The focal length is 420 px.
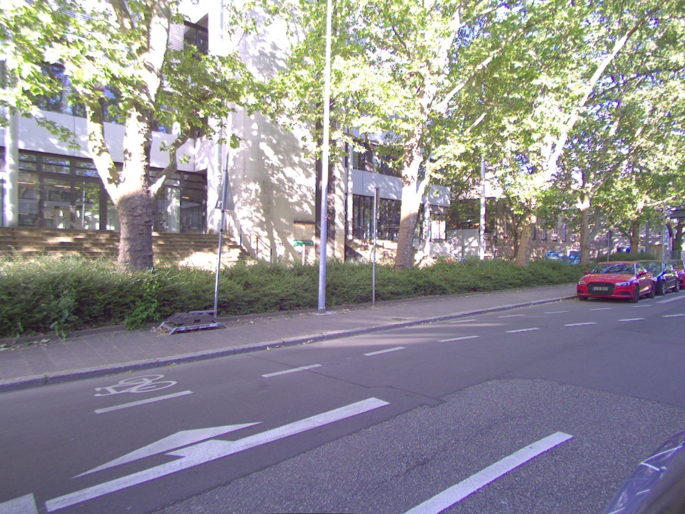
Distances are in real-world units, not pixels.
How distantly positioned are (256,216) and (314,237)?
3.34 m

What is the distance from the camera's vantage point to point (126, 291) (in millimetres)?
7595

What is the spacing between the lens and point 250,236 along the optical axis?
741 inches

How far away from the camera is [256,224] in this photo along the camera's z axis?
18872 millimetres

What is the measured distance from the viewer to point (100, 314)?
7371 millimetres

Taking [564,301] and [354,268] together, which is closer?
[354,268]

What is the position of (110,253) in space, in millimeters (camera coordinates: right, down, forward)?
(-4855, -68, 8578)

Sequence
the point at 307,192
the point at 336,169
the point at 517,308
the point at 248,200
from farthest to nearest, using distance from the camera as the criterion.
the point at 336,169, the point at 307,192, the point at 248,200, the point at 517,308

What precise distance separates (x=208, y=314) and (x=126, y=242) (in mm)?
2182

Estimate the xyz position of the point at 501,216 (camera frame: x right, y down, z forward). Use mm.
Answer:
(18123, -4417, 50031)

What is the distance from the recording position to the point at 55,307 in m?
6.69

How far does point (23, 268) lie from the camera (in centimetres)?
706

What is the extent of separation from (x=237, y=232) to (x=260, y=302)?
385 inches

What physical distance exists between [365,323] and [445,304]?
411cm

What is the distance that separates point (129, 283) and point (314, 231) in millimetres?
13667

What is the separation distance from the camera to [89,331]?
7046 millimetres

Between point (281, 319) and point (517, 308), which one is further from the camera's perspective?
point (517, 308)

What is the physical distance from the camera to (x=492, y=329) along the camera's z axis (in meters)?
9.08

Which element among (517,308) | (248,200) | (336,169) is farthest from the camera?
(336,169)

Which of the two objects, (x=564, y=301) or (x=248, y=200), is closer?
(x=564, y=301)

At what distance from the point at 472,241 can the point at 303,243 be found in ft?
99.8

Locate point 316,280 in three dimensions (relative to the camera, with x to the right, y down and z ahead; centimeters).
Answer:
(-73, 62, 1154)

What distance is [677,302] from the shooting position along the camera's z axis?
48.5ft
